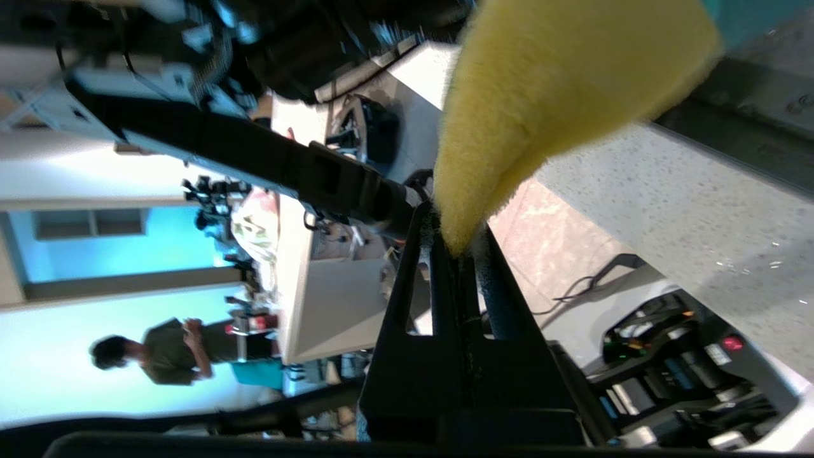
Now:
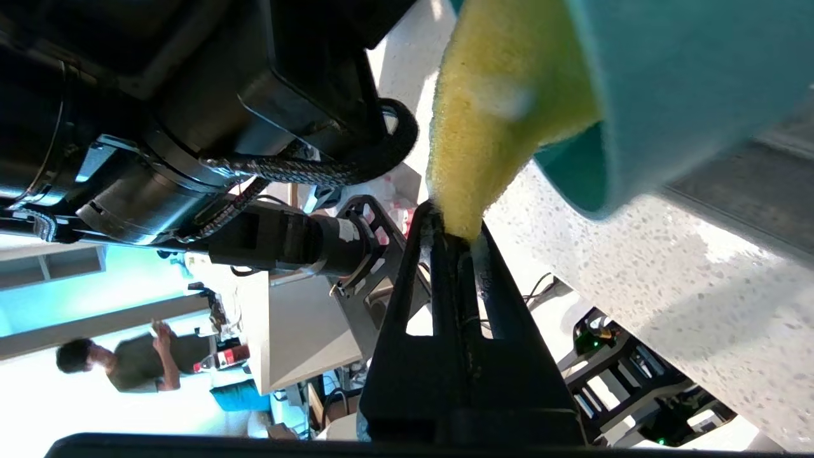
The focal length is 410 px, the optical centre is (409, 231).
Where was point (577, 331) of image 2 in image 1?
[606, 338]
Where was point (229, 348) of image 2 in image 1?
[260, 316]
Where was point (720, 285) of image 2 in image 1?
[782, 246]
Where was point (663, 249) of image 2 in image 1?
[730, 214]
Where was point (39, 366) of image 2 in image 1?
[78, 314]
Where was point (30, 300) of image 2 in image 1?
[76, 252]
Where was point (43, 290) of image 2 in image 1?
[89, 245]
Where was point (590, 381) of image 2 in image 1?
[615, 386]
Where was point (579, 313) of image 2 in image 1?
[612, 320]
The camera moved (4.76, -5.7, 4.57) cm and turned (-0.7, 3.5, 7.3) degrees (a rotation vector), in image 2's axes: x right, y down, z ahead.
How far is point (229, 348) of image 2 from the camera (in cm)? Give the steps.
Same point in image 1: (260, 316)
Lens distortion: small
Without the rotation = (260, 316) rotated by (0.7, -3.5, -7.3) degrees = (244, 333)
Shift in x = 244 - 229 = 15 px
Pixels from centre = 244 - 409 = -165 px
Depth = (focal length * move right - pixels from centre * move ahead) / shift = (410 * 4.76 - (-165) * 4.57) / 15 = (1951.6 - (-754.05)) / 15 = 2705.65 / 15 = 180.4 cm
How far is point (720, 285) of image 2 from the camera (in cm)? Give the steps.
Same point in image 1: (782, 246)
Lens distortion: small
Without the rotation = (782, 246) rotated by (0.7, -3.5, -7.3) degrees = (737, 197)
Shift in y = 197 - 285 = -88 px
Pixels from centre = 197 - 231 = -34 px
Depth = (focal length * move down - pixels from centre * move ahead) / shift = (410 * (-5.7) - (-34) * 4.57) / (-88) = (-2337 - (-155.38)) / (-88) = -2181.62 / (-88) = 24.8 cm
